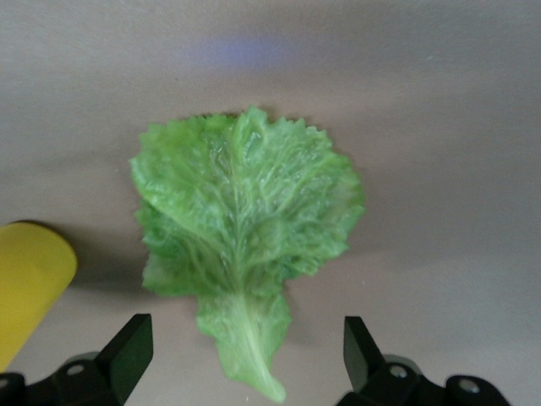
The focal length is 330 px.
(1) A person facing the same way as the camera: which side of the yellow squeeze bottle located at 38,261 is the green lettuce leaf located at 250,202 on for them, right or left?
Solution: right
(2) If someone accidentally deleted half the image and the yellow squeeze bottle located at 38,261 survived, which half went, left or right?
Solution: right
